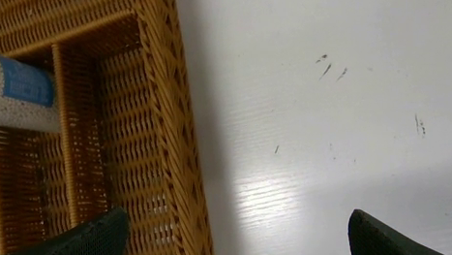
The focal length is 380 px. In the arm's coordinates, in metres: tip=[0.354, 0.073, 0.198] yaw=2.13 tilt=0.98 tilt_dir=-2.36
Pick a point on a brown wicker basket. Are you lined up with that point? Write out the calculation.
Brown wicker basket: at (82, 8)
Where the gripper would land if it went straight down: (313, 205)
Offset right in the image ≈ -0.232 m
Offset up in the image ≈ 0.201 m
Image right, in the arm's axes = (cos(yaw), sin(yaw)) = (cos(2.13), sin(2.13)) = (-0.531, 0.848)
Image up, in the arm's axes = (-sin(yaw), cos(yaw)) = (-0.848, -0.531)
Move = offset right × image right + offset up × image up = -0.232 × (-0.531, 0.848) + 0.201 × (-0.848, -0.531) = (-0.047, -0.303) m
Target = tip + move = (0.354, 0.073) + (-0.047, -0.303) = (0.307, -0.230) m
Length of the move = √((-0.047)² + (-0.303)²) = 0.307 m
Lined up (within 0.02 m)? 0.307 ≥ 0.02, so no
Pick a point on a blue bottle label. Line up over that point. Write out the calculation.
Blue bottle label: at (28, 83)
Where the gripper would land if it went straight down: (313, 205)
Offset right in the image ≈ -0.231 m
Offset up in the image ≈ 0.104 m
Image right, in the arm's axes = (cos(yaw), sin(yaw)) = (cos(2.13), sin(2.13)) = (-0.531, 0.848)
Image up, in the arm's axes = (-sin(yaw), cos(yaw)) = (-0.848, -0.531)
Move = offset right × image right + offset up × image up = -0.231 × (-0.531, 0.848) + 0.104 × (-0.848, -0.531) = (0.034, -0.251) m
Target = tip + move = (0.354, 0.073) + (0.034, -0.251) = (0.388, -0.178) m
Length of the move = √(0.034² + (-0.251)²) = 0.253 m
Lined up to begin with (within 0.02 m)? 0.253 ≥ 0.02, so no
